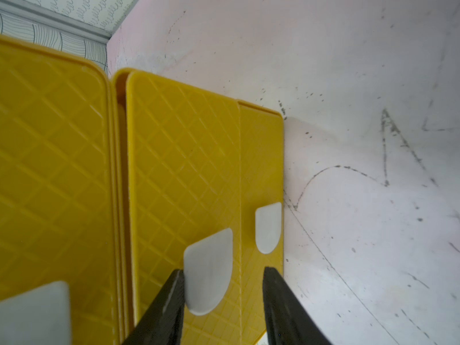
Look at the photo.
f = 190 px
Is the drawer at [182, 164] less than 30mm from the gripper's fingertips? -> no
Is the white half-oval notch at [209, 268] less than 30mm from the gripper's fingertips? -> yes
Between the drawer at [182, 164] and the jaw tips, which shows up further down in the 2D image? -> the jaw tips
